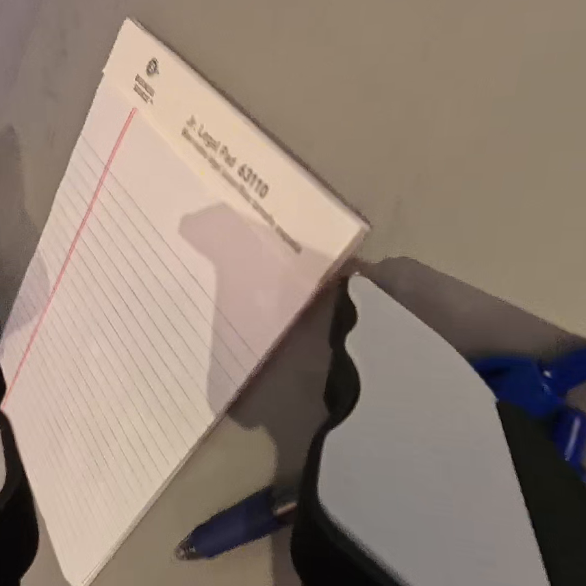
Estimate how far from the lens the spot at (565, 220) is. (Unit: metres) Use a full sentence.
From where the picture was taken, the spot at (565, 220) is about 0.125 metres away.
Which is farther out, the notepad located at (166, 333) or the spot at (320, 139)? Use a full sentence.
Of the notepad located at (166, 333) and the spot at (320, 139), the one with the larger depth is the notepad located at (166, 333).
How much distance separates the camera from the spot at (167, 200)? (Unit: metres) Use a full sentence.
From the viewpoint of this photo, the spot at (167, 200) is 0.190 metres away.
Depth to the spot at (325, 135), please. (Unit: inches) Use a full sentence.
Measured from the camera, the spot at (325, 135) is 6.1 inches away.
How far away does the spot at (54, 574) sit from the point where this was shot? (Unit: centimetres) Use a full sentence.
Along the camera's viewing axis, the spot at (54, 574) is 24.6 centimetres out.
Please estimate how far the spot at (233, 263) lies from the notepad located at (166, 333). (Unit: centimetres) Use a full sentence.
The real-world distance between the spot at (233, 263) and the notepad located at (166, 333) is approximately 4.1 centimetres.
